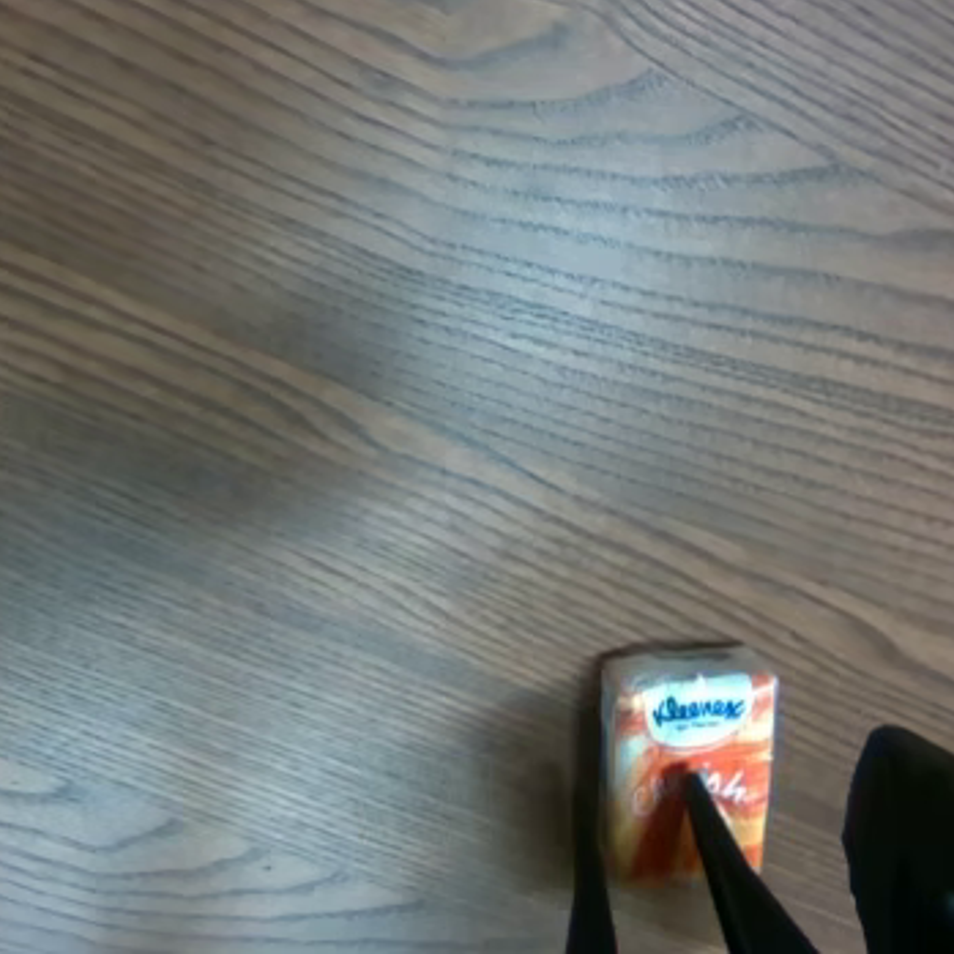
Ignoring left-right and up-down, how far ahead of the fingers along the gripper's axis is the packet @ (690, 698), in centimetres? 14.9
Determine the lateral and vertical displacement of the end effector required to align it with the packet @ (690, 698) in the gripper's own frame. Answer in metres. right 0.104; down 0.118
